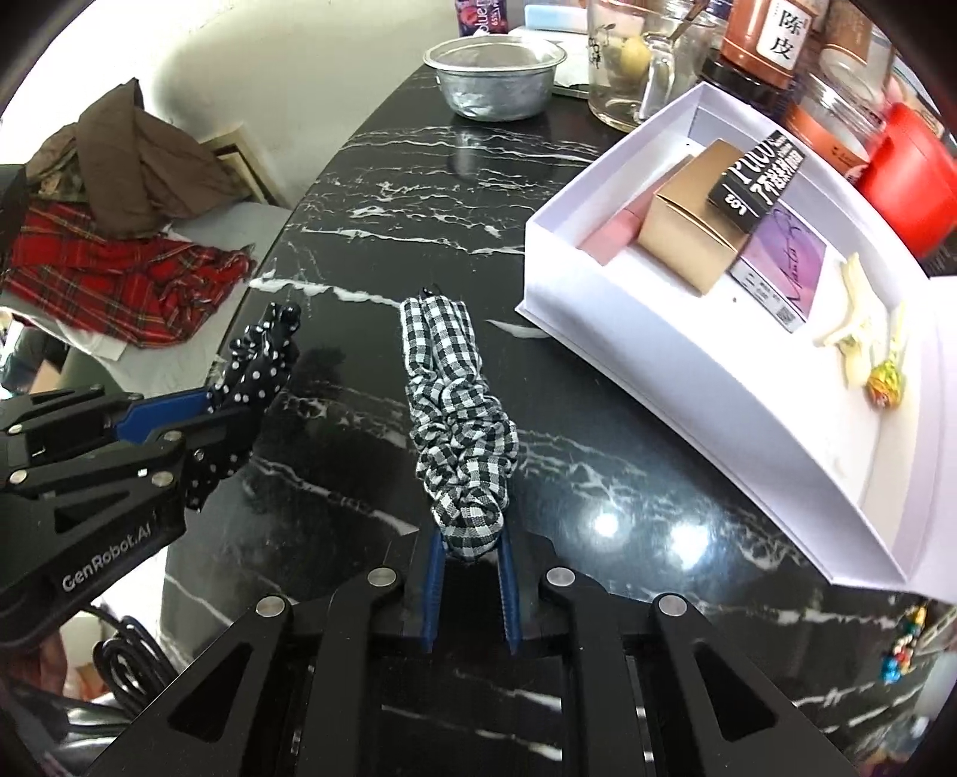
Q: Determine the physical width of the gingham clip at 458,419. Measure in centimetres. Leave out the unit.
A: 3.2
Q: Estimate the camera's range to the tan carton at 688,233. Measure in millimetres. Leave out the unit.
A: 127
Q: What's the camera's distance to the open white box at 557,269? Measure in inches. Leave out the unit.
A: 4.5
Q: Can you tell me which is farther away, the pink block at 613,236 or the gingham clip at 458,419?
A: pink block
